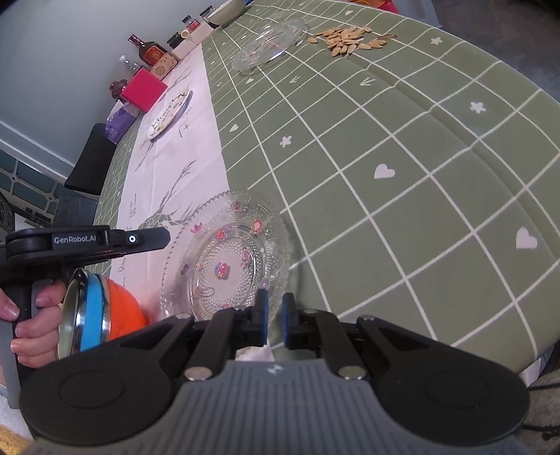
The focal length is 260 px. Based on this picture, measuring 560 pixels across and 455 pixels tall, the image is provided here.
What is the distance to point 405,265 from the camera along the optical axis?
13.5cm

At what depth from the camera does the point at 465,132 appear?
13.4 centimetres

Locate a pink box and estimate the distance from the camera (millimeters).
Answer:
(143,93), 673 millimeters

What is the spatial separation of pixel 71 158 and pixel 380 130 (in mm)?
1508

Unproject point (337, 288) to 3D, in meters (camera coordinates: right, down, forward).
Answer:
(0.037, 0.032, 0.155)

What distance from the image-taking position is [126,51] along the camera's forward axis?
0.77 meters

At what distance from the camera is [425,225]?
136mm

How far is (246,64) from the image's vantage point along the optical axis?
0.38 m

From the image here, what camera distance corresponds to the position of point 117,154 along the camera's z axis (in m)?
0.74

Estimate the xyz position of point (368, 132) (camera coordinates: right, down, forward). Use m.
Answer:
(0.072, -0.080, 0.183)

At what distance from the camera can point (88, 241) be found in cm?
14.0

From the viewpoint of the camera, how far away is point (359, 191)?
0.17 metres

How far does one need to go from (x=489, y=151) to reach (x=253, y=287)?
18.7 cm

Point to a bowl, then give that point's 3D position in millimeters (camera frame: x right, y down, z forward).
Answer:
[224, 12], at (-167, -718, 603)

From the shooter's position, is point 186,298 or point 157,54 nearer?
point 186,298

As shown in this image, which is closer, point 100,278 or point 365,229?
point 365,229

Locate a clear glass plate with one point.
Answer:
(224,259)

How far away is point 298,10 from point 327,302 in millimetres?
542

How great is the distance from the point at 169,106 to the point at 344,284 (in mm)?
578

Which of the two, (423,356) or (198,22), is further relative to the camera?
(198,22)
